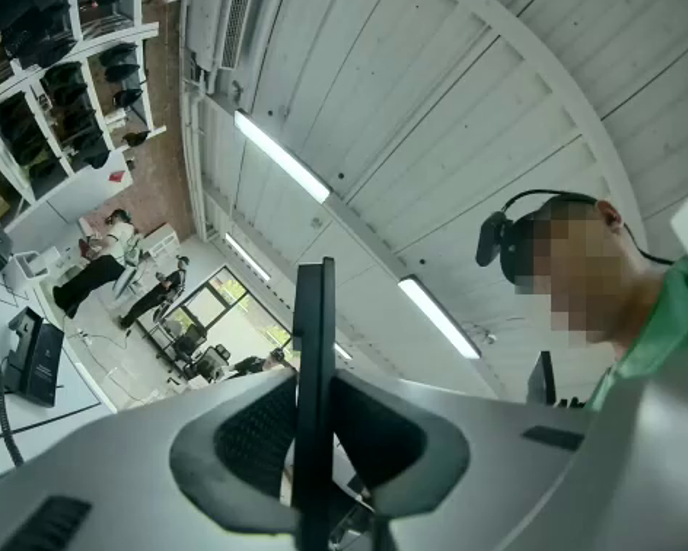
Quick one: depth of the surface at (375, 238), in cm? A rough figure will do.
232
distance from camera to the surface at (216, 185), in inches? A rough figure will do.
142
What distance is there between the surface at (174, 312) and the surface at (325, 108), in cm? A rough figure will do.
526
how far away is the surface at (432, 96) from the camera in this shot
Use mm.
1223
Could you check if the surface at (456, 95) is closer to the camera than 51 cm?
no
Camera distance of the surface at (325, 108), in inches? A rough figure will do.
65
